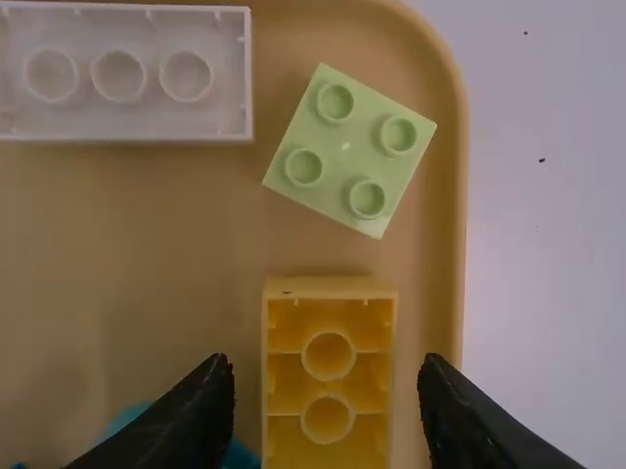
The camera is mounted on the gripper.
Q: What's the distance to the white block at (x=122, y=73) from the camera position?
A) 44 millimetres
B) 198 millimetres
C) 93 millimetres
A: C
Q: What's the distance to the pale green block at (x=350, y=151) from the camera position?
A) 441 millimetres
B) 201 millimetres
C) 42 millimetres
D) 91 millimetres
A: D
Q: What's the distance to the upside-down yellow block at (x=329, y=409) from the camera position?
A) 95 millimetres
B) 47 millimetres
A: A
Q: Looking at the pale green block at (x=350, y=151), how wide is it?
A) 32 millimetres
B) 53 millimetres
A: A
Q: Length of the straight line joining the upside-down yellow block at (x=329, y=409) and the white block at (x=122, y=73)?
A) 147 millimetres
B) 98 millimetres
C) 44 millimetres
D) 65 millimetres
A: B
